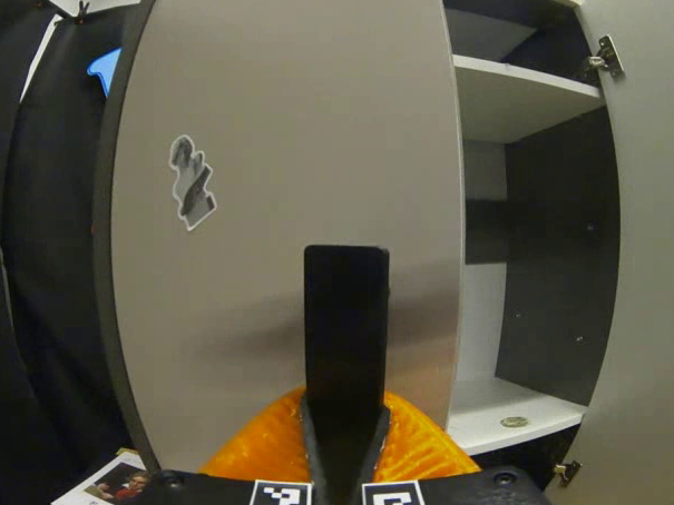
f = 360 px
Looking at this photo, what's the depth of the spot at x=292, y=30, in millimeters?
217mm

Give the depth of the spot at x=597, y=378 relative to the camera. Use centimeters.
31.3cm

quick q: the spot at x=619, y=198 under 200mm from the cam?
no

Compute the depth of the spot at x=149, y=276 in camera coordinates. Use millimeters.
226mm

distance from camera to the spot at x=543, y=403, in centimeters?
38.7cm

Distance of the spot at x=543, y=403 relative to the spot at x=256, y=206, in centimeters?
45.7cm

